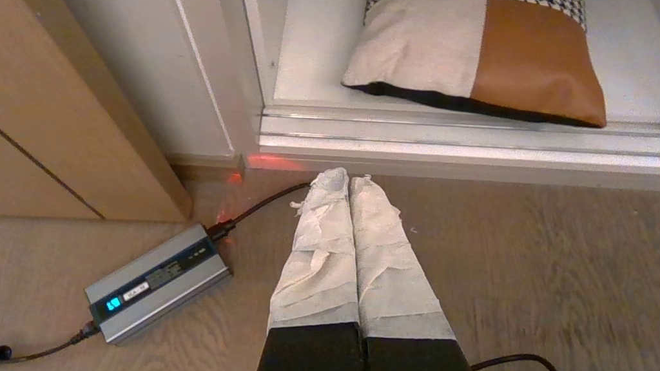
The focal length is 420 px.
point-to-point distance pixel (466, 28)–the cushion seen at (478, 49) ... 4 cm
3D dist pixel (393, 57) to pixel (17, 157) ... 57 cm
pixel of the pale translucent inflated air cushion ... not visible
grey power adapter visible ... yes
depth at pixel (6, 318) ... 66 cm
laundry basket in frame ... no
